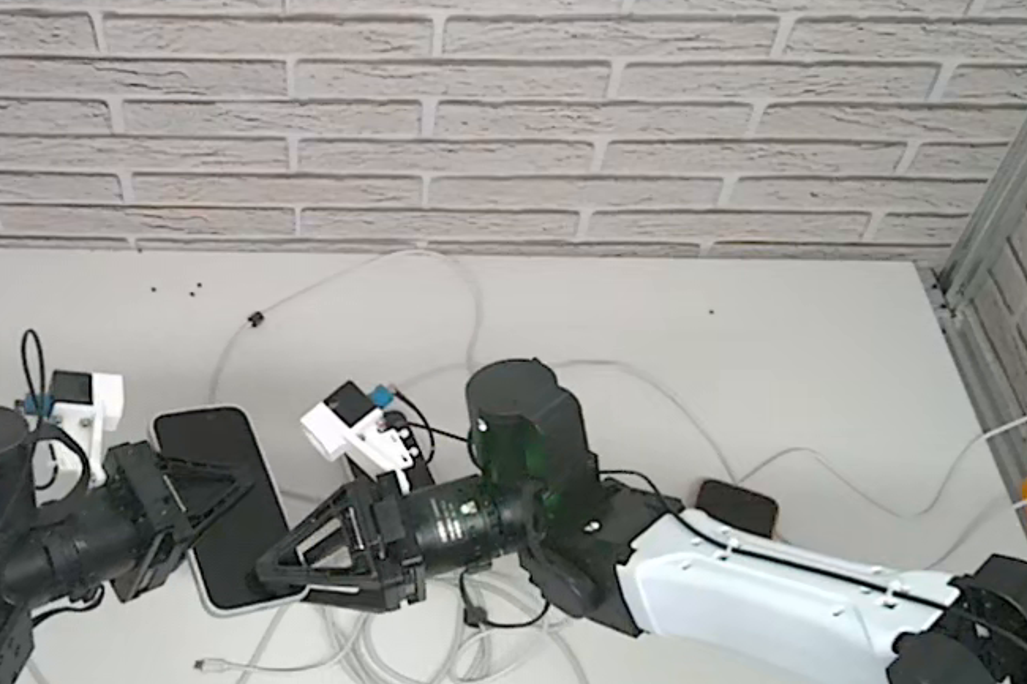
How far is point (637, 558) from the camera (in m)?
0.643
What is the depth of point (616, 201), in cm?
119.4
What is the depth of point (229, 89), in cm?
108.5
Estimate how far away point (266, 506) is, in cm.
76.2
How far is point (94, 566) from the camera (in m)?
0.682
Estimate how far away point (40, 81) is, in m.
1.081
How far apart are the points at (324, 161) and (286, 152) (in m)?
0.039
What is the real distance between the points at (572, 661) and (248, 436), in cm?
35.3
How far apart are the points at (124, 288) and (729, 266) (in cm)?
65.7
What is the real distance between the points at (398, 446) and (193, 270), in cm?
53.5
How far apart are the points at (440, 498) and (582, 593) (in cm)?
11.1
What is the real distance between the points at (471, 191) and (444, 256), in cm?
7.9
